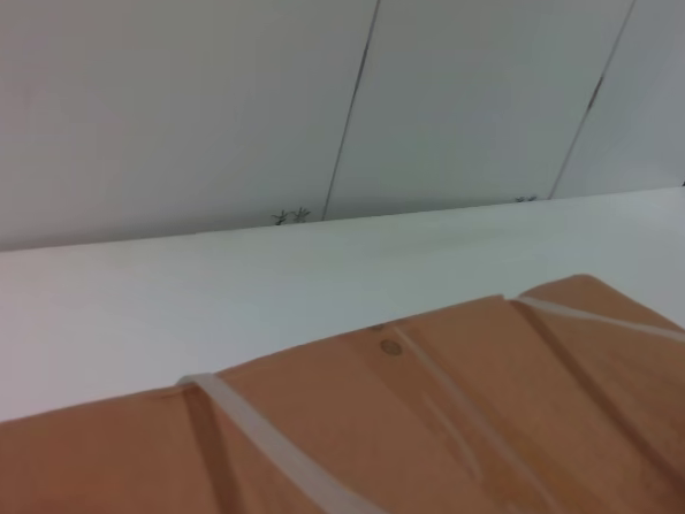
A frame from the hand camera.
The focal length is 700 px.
Q1. The strap @ x=284, y=457 is less than 0.88 m from camera, true?
A1. Yes

Q2. Report the depth value at the spot at pixel x=647, y=87. Use metres.
A2. 1.014 m

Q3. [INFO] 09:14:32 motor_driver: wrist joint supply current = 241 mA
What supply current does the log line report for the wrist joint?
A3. The log reports a wrist joint supply current of 241 mA.

Q4. i need the depth for the spot at pixel x=345, y=60
Use metres.
A4. 0.710 m

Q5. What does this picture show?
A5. A brown, cardboard-like item with pale strips across it lies on a white surface in front of white panels with dark seams.

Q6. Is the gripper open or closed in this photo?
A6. No gripper fingers are clearly visible, so it can't be told whether it is open or closed.

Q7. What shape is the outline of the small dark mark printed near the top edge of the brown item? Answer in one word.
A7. Circle

